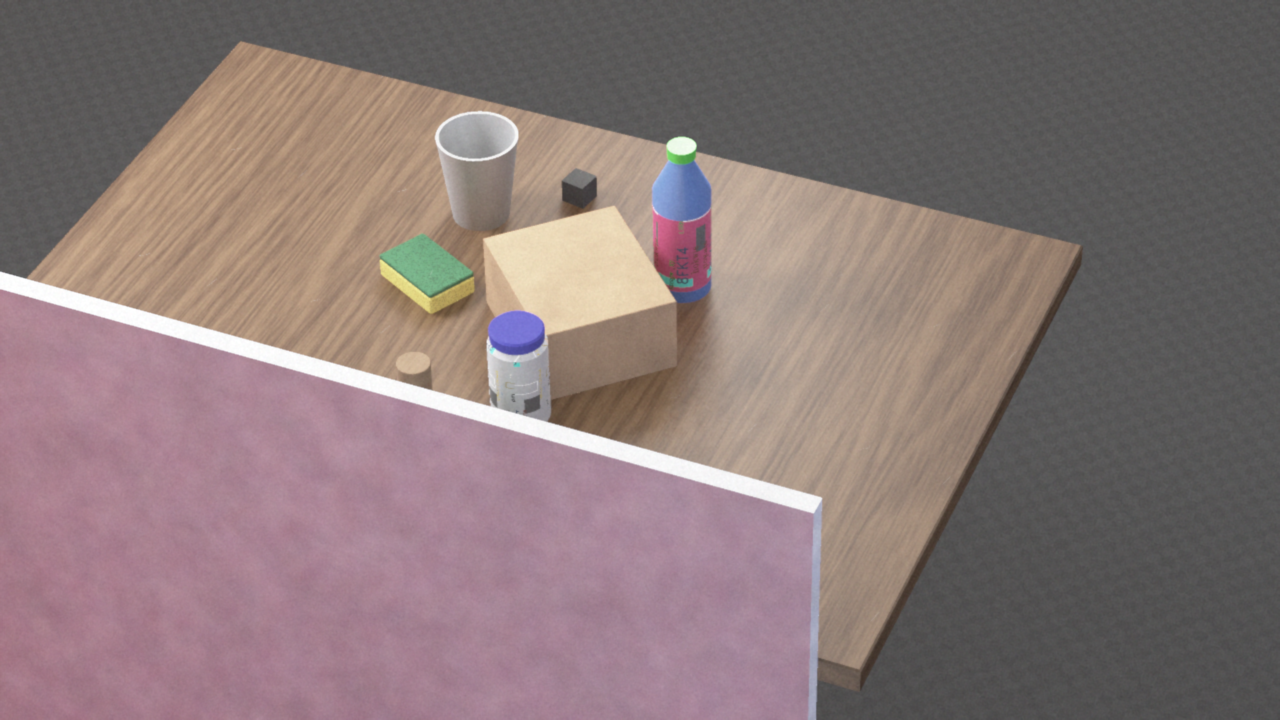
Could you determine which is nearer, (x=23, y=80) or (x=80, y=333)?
(x=80, y=333)

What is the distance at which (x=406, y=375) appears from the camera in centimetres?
334.1

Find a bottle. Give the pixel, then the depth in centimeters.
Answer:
[682,224], 344.1 centimeters

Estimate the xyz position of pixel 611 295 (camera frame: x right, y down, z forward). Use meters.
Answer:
(-0.029, -0.067, 3.381)

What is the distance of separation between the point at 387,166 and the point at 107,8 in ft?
5.340

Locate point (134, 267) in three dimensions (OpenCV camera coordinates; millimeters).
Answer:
(-550, -101, 3570)

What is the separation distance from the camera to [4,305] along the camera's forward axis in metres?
2.995

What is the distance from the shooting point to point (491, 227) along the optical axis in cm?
360.9

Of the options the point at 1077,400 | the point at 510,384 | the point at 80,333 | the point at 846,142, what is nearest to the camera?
the point at 80,333

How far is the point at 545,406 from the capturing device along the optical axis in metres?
3.342

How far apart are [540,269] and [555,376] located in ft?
0.394

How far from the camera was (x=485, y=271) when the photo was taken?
3.484 m

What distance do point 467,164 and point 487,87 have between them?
1493mm

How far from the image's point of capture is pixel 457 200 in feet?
11.768

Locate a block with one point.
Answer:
(579,188)

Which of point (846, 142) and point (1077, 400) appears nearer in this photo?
point (1077, 400)

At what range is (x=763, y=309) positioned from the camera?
349.9 centimetres

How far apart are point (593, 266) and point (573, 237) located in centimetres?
5.4

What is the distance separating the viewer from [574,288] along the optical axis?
3.391 metres
